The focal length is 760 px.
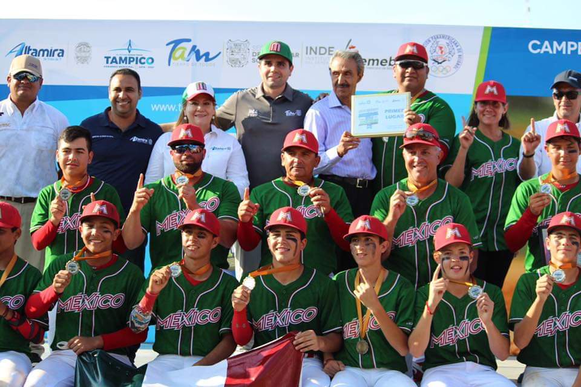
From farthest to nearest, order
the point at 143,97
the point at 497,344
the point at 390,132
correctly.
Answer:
the point at 143,97
the point at 390,132
the point at 497,344

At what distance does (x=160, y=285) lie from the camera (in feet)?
16.3

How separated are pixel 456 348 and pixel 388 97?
6.62 ft

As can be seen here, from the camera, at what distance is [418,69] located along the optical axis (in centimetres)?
606

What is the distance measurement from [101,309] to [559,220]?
10.4 ft

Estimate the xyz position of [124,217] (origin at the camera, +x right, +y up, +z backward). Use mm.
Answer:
(-1279, -184, -5879)

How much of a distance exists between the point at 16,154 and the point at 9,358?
2.02 metres

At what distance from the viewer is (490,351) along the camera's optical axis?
504cm

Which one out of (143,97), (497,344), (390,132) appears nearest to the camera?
(497,344)

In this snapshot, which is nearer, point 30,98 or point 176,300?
point 176,300

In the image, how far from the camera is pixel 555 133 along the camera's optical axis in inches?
220

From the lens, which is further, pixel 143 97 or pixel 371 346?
pixel 143 97

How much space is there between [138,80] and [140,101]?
6.21ft

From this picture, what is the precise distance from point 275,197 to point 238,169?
1.98 ft

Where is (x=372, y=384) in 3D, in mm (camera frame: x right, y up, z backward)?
(526, -1228, -4895)

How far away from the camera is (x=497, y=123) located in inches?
236

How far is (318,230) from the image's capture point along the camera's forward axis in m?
5.56

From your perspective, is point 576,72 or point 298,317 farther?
point 576,72

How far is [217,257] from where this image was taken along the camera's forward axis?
5.68 m

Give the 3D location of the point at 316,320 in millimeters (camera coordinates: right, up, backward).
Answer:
(175, -868, -5199)

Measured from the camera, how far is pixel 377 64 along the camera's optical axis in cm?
819

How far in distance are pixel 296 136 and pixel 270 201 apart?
509 millimetres

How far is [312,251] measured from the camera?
18.2 feet
